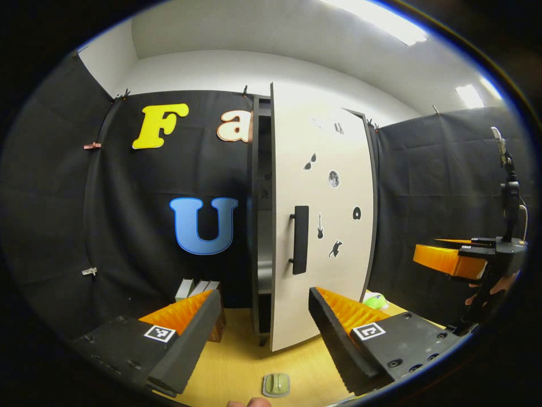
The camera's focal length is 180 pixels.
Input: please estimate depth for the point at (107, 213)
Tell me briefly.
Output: 58.1 centimetres.
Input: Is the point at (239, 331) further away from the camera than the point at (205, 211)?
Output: no
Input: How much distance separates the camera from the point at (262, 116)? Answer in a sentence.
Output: It's about 50.4 centimetres away.
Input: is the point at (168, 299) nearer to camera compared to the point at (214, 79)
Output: yes
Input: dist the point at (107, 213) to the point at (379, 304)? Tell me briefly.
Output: 137.5 centimetres or so.
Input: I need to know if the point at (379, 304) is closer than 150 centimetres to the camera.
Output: yes
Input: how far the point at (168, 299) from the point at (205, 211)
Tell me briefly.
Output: About 58.2 centimetres.
